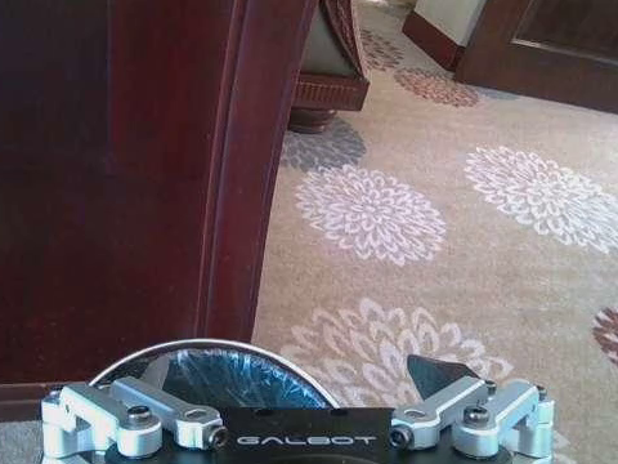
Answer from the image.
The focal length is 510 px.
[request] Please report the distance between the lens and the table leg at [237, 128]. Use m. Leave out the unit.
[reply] 0.454
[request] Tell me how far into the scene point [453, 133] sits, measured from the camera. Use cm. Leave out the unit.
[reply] 147.1
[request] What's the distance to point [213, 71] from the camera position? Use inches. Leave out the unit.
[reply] 17.1
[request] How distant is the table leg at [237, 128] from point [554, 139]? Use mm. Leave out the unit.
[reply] 1417
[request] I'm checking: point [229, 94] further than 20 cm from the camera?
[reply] yes
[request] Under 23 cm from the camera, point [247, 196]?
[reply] no
